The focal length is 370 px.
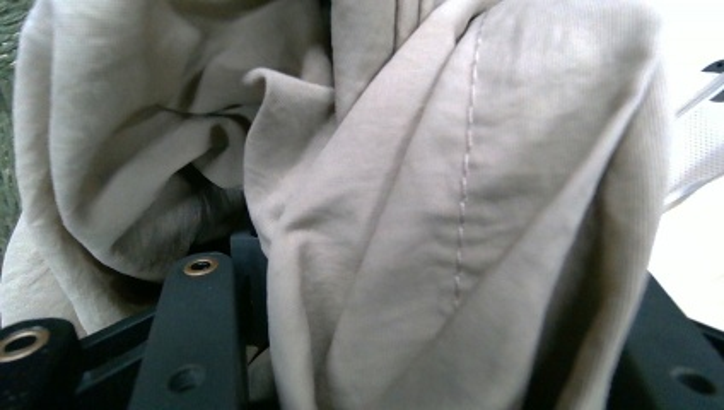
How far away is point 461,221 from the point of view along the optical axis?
6.2 cm

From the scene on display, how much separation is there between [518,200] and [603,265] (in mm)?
18

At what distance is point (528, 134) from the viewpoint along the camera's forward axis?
0.062 metres

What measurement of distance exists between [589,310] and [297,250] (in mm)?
52

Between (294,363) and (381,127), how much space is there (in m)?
0.045

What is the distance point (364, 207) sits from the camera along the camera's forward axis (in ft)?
0.229

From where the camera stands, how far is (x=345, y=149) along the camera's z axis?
70mm

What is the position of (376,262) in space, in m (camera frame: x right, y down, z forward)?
(0.003, 0.010, 0.066)

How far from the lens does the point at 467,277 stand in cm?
6.2

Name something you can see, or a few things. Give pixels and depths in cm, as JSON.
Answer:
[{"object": "garment", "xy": [444, 171], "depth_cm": 6.4}]

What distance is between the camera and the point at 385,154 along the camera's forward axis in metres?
0.069

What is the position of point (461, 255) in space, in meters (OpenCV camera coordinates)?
(0.017, 0.008, 0.062)

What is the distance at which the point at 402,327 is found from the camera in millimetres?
64

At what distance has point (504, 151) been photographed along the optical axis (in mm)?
62

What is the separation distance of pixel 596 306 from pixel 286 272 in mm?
54
